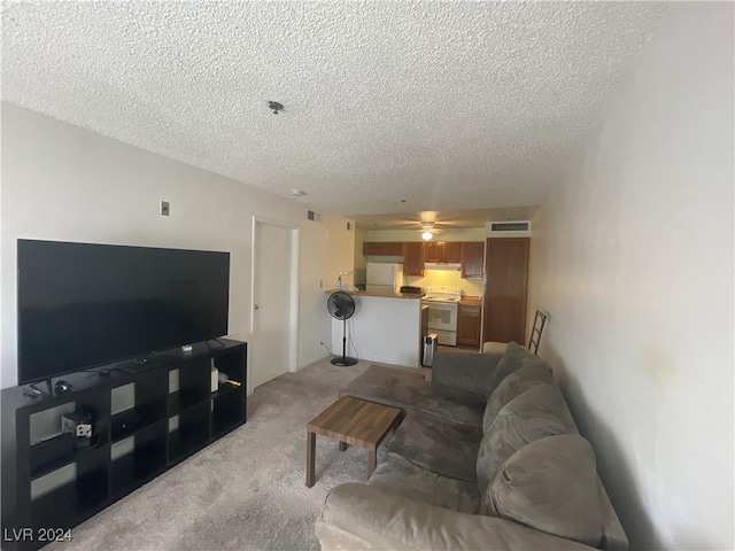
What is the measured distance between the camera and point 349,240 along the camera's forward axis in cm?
544

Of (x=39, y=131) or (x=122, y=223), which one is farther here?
(x=122, y=223)

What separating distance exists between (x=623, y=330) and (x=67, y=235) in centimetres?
299

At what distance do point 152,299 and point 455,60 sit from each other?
2249 millimetres

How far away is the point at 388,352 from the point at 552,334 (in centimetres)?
246

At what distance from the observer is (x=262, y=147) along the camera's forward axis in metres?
2.23

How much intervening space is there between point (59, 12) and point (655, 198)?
2.06 m

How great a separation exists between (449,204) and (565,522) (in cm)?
352

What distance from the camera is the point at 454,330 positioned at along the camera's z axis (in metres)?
5.88

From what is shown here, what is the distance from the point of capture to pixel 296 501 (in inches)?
75.8

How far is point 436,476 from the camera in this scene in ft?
5.14

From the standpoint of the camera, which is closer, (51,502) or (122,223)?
(51,502)

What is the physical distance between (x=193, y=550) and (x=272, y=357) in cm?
240

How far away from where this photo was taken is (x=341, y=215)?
499 cm

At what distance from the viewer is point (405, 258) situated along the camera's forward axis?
667 centimetres

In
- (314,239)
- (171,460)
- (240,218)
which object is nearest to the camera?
(171,460)

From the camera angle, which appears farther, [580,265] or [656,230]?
[580,265]

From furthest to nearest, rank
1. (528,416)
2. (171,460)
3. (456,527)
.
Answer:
(171,460)
(528,416)
(456,527)

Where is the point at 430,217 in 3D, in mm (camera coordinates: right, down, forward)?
(1016, -942, 5070)

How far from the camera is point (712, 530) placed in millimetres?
715

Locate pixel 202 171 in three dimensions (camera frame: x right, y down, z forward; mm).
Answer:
(-1473, -929, 2791)

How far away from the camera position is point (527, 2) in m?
0.96

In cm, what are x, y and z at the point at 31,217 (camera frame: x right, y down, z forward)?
(-191, -33, 178)
